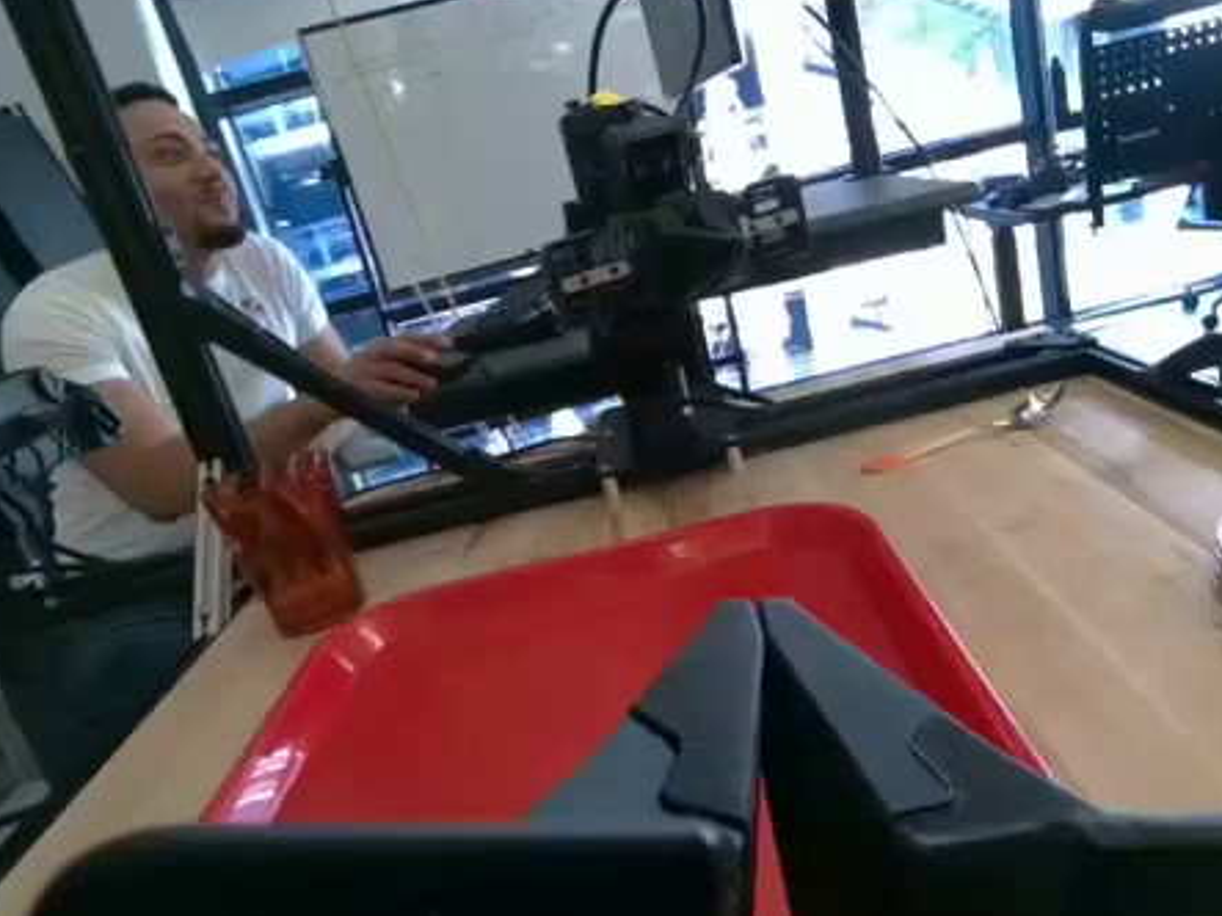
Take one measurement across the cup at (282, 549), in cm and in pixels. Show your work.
Physical size ≈ 7.2 cm
Edges: (240, 562), (343, 531)
Size in the image = sqrt((343 - 240)^2 + (562 - 531)^2) = 108 px
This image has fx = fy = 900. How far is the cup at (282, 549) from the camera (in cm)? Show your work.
Depth = focal length * physical size / size in the image = 900 * 7.2 / 108 = 60.0 cm
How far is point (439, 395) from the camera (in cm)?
108.5
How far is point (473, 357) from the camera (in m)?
1.16
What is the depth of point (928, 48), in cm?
327.6
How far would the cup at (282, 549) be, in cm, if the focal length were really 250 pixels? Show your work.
Depth = focal length * physical size / size in the image = 250 * 7.2 / 108 = 16.7 cm
